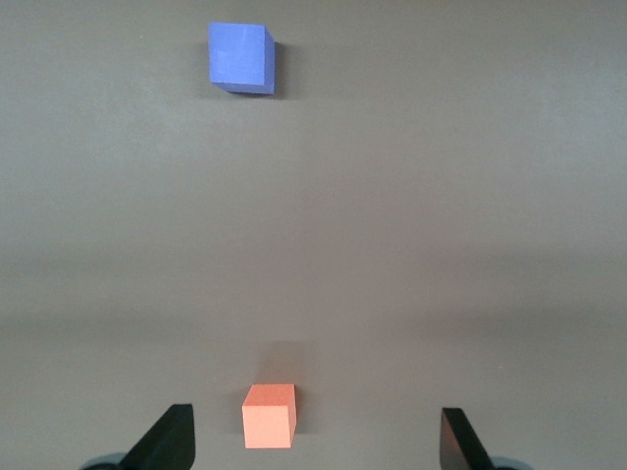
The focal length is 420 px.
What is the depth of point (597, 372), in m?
0.59
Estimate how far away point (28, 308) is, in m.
0.57
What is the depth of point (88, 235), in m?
0.55
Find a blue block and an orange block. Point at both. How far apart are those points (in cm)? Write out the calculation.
Blue block: at (241, 48), depth ≈ 44.7 cm
Orange block: at (270, 402), depth ≈ 55.2 cm
Offset in the image plane ≈ 41.4 cm
Depth offset = 55.2 - 44.7 = 10.5 cm
Straight-line distance = √(offset in the image plane² + depth offset²) = √(41.4² + 10.5²) = 42.7 cm
